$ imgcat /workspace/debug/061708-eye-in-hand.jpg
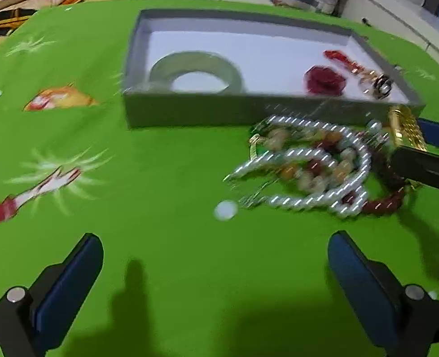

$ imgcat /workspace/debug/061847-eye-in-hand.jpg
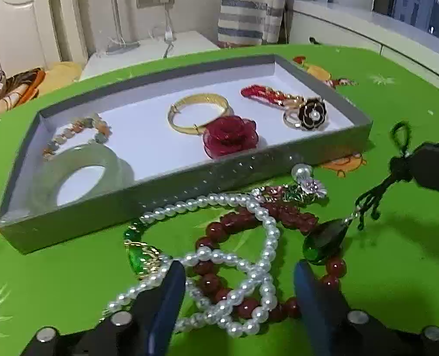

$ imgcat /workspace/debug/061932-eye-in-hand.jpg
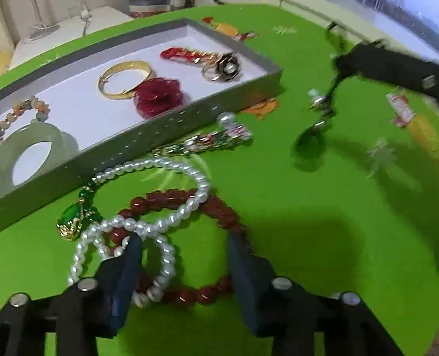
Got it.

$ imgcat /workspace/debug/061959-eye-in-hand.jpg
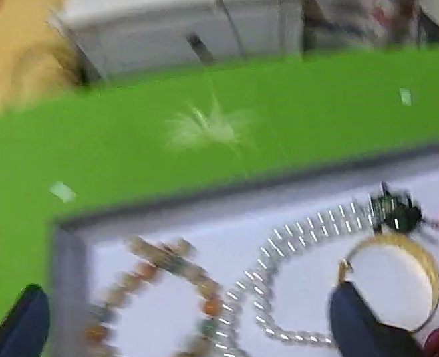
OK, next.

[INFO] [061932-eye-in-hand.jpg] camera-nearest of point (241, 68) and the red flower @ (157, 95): red flower @ (157, 95)
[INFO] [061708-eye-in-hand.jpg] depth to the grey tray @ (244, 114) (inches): 7.9
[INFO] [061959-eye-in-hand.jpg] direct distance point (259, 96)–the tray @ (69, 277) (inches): 7.7
